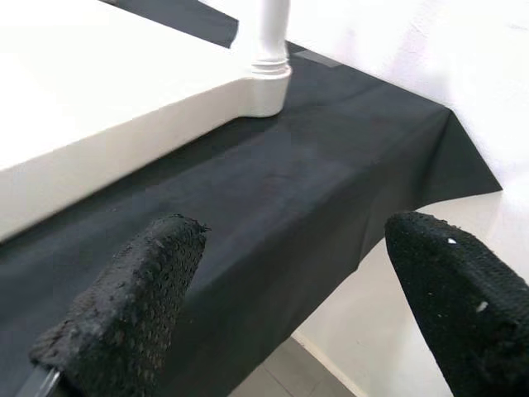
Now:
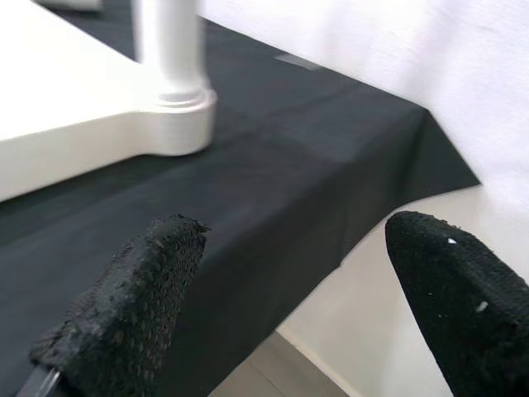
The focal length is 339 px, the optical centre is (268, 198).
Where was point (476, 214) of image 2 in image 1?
[498, 217]
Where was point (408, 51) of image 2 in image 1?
[433, 50]
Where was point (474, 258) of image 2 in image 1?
on the gripper
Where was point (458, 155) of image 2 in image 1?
[481, 157]
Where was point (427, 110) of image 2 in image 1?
[450, 110]
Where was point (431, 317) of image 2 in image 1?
on the gripper
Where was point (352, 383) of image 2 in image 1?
[360, 384]
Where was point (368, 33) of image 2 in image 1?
[391, 31]
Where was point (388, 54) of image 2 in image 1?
[412, 52]
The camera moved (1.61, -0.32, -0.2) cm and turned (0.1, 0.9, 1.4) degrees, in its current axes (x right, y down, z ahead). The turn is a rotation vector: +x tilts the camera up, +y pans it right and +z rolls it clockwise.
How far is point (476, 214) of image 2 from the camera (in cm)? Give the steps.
In image 1: (498, 217)
Lens distortion: small
Without the rotation = (498, 217) rotated by (-0.1, -0.9, -1.4) degrees = (491, 212)
Shift in x = 491 - 476 = 15 px
Pixels from centre = 491 - 268 = 223 px
Depth = (focal length * move right - pixels from centre * move ahead) / shift = (339 * 1.61 - 223 * (-0.2)) / 15 = (545.79 - (-44.6)) / 15 = 590.39 / 15 = 39.4 cm
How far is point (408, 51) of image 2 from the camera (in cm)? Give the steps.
In image 1: (433, 50)
Lens distortion: small
Without the rotation = (433, 50) rotated by (-0.1, -0.9, -1.4) degrees = (423, 48)
Shift in x = 423 - 408 = 15 px
Pixels from centre = 423 - 268 = 155 px
Depth = (focal length * move right - pixels from centre * move ahead) / shift = (339 * 1.61 - 155 * (-0.2)) / 15 = (545.79 - (-31)) / 15 = 576.79 / 15 = 38.5 cm
